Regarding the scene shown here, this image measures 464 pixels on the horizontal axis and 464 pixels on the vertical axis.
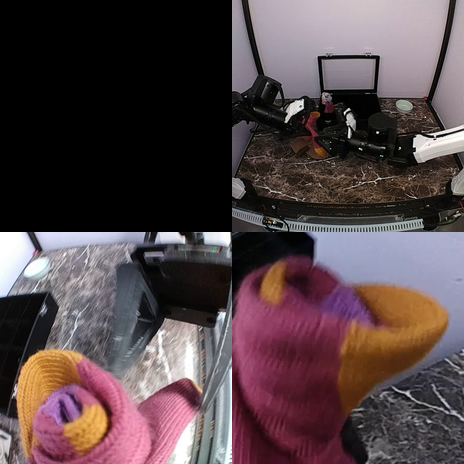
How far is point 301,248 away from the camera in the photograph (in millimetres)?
159

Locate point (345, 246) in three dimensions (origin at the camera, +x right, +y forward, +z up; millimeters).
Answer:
(-2, 626, 165)

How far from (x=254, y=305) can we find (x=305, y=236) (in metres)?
0.077

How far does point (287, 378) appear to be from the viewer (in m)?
0.089

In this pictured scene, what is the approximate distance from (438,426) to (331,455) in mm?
472

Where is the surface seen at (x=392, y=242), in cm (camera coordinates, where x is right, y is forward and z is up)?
(7.8, 65.7, 18.0)

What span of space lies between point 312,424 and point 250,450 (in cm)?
1.6

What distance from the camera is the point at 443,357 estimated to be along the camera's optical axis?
2.521 ft

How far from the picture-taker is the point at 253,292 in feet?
0.307

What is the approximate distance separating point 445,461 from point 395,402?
16.3 centimetres

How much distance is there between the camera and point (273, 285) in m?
0.094

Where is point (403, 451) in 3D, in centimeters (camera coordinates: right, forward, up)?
(7.8, 51.8, -14.0)

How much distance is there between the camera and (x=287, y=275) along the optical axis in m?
0.098

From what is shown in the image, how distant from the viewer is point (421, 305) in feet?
0.347

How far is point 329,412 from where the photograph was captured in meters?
0.094

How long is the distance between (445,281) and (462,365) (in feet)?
0.534

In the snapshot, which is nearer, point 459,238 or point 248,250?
point 248,250

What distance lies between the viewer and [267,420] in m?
0.092

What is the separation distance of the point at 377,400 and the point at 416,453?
0.151 m
